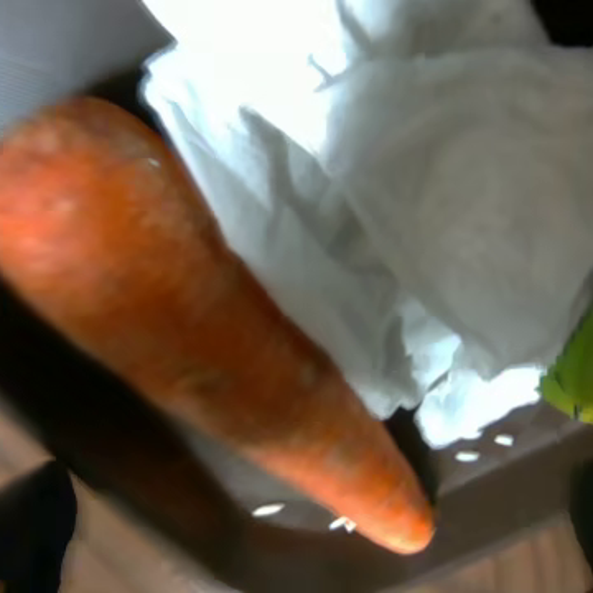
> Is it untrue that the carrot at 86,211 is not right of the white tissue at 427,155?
No
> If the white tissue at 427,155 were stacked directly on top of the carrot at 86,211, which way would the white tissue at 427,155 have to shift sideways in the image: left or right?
Left
